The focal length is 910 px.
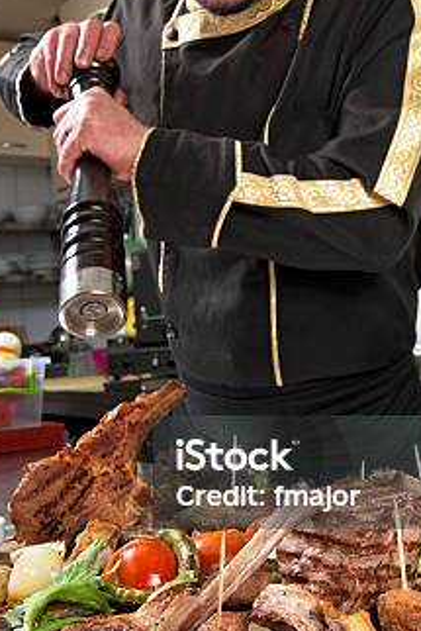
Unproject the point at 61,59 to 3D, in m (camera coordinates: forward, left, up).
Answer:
(1.17, 0.19, 0.33)

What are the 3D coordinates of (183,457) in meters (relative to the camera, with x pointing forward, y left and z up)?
(0.79, 0.02, -0.12)

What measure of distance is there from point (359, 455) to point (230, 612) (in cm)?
28

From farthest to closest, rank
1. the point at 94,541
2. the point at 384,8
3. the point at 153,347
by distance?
the point at 153,347 → the point at 384,8 → the point at 94,541

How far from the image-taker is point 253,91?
1.39m

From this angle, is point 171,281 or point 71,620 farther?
point 171,281

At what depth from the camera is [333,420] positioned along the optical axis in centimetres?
111

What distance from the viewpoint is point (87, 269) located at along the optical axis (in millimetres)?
845

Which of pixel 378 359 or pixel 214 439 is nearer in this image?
pixel 214 439

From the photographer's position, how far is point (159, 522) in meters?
1.01

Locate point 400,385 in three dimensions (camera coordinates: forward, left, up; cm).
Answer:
(141, -30, -11)

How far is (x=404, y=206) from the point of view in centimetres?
111

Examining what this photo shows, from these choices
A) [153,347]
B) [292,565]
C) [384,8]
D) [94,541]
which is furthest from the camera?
[153,347]

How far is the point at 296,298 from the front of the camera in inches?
52.4

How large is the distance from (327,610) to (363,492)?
123mm

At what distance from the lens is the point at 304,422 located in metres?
1.11

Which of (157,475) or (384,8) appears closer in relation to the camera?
(157,475)

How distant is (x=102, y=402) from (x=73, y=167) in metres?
2.13

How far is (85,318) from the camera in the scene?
86cm

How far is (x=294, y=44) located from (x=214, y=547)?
0.79 metres

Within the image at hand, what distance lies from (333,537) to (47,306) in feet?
17.5

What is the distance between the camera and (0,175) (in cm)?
593

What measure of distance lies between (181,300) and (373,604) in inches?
28.9
